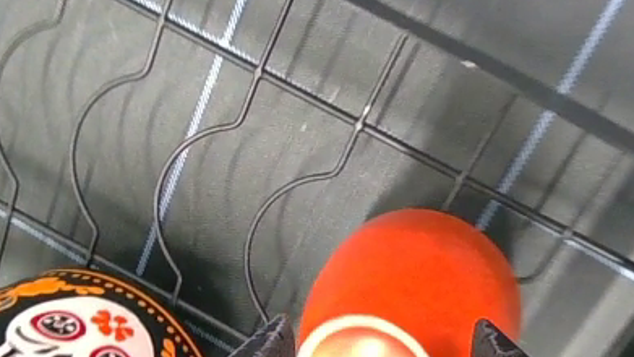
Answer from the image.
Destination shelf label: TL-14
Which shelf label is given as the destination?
The destination shelf label is TL-14.
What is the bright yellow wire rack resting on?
The wire rack is not bright yellow but dark, and it rests on a grey surface with pale blue lines.
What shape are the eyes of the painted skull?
Round
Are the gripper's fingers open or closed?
The gripper's fingers are open, with a wide gap between them.
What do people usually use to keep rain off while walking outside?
An umbrella
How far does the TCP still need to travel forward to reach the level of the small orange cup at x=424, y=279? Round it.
2cm
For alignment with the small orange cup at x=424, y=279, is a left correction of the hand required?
No
